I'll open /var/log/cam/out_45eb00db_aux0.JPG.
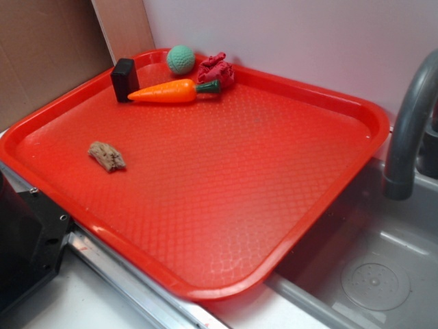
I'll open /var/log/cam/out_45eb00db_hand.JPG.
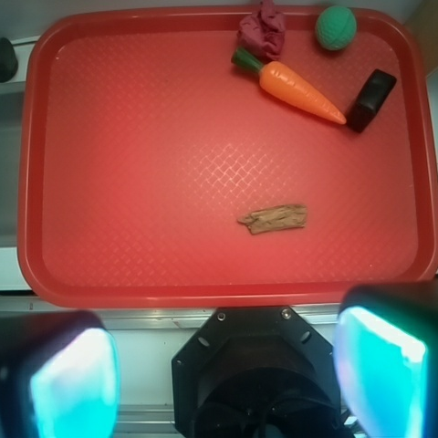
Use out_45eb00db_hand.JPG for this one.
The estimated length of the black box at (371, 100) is 56mm.
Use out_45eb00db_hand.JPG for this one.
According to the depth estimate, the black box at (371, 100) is 257mm from the camera.
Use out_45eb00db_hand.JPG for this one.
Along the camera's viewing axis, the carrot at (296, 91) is 285mm out.
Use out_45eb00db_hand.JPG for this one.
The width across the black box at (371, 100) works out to 22mm.
